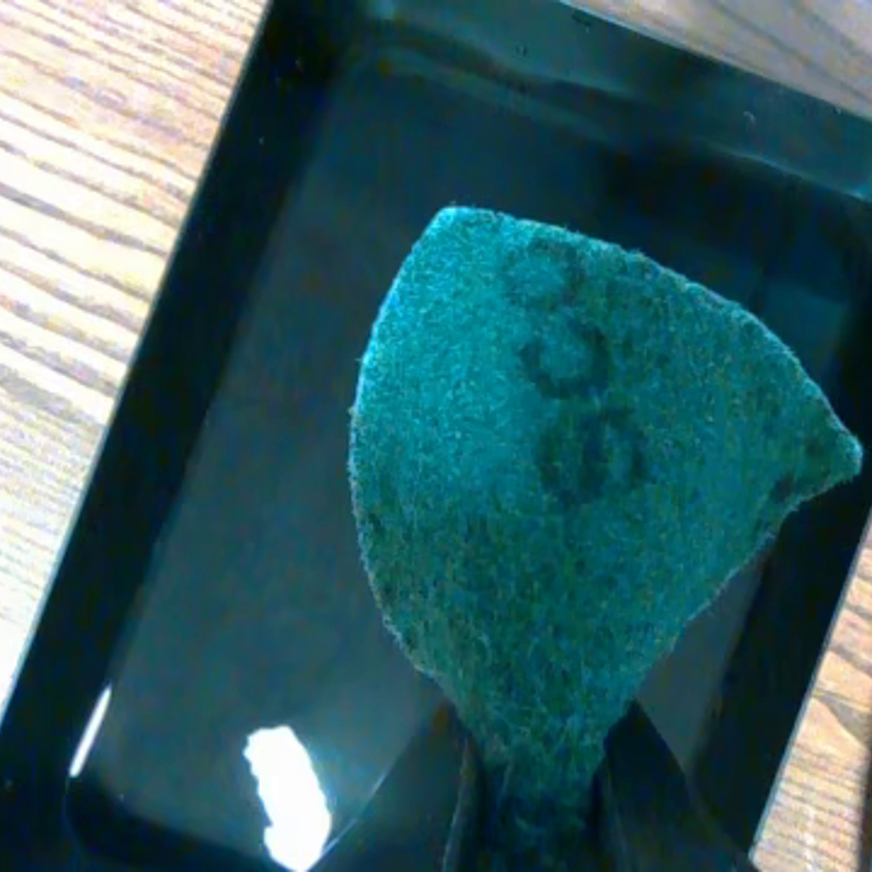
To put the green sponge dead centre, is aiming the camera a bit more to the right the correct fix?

Yes.

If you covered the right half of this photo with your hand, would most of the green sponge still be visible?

No.

